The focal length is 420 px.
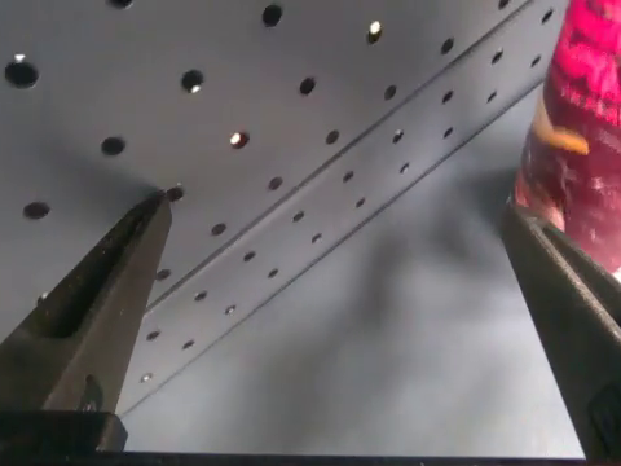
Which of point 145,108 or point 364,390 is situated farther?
point 364,390

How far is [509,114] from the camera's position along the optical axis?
20.4cm

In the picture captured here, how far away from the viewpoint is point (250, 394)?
18.1 centimetres

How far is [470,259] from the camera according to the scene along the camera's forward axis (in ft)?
0.600

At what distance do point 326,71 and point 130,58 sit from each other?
0.056 metres

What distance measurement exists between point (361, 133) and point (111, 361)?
0.356 ft

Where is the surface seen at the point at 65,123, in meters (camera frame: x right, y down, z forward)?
(-0.054, -0.024, 0.091)

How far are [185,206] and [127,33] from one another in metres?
0.054

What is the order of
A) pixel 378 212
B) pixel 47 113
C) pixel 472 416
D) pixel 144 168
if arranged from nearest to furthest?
pixel 47 113 → pixel 144 168 → pixel 472 416 → pixel 378 212

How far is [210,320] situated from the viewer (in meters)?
0.181

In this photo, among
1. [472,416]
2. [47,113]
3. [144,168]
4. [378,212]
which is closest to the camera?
[47,113]

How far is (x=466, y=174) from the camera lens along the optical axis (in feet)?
0.649

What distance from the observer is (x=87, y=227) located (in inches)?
4.46

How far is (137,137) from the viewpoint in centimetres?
10.3

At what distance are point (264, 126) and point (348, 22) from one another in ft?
0.119

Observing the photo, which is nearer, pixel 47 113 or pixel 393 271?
pixel 47 113

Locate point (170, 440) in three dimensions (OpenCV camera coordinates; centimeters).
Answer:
(-6.2, 9.2, 18.3)

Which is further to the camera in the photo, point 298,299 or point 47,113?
point 298,299

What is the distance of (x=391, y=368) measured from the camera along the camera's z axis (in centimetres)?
17.2

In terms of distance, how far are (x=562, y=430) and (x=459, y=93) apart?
0.132 meters

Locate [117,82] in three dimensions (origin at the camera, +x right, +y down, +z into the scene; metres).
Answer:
(-0.042, -0.033, 0.091)

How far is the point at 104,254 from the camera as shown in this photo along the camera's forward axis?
97 millimetres

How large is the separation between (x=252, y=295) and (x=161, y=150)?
9.3 centimetres
